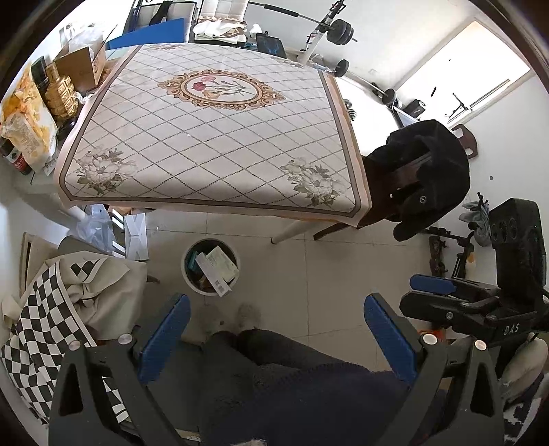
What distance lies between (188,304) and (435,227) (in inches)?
96.01

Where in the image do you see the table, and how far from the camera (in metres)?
(212, 137), 0.454 metres

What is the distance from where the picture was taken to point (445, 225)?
1.698m

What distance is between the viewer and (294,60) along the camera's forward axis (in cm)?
194.2

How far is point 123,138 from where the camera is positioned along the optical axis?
1.219 feet

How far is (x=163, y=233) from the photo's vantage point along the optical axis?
1014 millimetres

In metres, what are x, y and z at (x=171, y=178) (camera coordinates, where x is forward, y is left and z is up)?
(0.396, 0.218, 0.114)

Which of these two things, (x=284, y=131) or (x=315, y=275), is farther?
(x=315, y=275)

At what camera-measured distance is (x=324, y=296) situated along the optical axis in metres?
1.238

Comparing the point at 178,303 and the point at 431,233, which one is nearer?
the point at 178,303

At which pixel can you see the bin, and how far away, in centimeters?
[187, 277], 77.6 centimeters

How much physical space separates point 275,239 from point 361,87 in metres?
2.688

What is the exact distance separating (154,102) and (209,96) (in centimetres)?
16.0

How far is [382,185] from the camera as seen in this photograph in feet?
3.685

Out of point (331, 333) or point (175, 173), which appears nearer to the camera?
point (175, 173)

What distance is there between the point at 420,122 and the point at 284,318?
4.335ft

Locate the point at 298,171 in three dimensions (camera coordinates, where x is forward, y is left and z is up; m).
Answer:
(0.512, -0.056, 0.153)

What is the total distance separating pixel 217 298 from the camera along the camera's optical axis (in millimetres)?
1026

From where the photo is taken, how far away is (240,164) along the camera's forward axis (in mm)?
461
